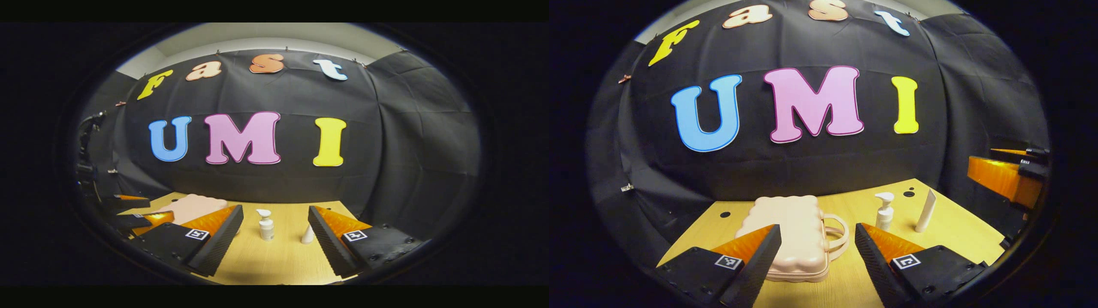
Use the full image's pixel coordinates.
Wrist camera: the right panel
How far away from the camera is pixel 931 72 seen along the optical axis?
0.584 metres

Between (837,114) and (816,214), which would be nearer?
(816,214)

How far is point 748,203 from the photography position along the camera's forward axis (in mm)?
659

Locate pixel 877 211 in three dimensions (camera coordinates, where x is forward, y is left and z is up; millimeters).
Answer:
(537, -206, -251)

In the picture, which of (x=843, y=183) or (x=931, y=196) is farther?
(x=843, y=183)

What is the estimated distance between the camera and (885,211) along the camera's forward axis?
1.223 feet

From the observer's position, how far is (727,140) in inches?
20.38

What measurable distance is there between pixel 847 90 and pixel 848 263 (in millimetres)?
645

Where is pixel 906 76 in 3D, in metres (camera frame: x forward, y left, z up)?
(0.572, -0.389, 0.408)

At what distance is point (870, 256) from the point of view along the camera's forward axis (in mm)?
87

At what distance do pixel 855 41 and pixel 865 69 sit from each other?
16.4 centimetres

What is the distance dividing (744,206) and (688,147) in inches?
15.88

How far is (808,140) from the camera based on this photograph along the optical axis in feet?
1.936

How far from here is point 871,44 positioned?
0.501 metres

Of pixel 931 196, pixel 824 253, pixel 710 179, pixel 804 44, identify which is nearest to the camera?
pixel 824 253

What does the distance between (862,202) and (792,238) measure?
39.9cm

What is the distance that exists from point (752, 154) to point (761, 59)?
433 mm

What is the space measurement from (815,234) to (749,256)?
0.258m

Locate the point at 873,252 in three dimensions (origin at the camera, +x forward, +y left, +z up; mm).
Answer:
(84, -36, -78)

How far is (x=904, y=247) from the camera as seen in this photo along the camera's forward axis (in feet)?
0.278

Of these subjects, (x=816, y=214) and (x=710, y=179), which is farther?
(x=710, y=179)

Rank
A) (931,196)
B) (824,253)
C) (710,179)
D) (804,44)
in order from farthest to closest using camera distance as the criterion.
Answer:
(710,179), (804,44), (931,196), (824,253)

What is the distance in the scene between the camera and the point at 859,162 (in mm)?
668
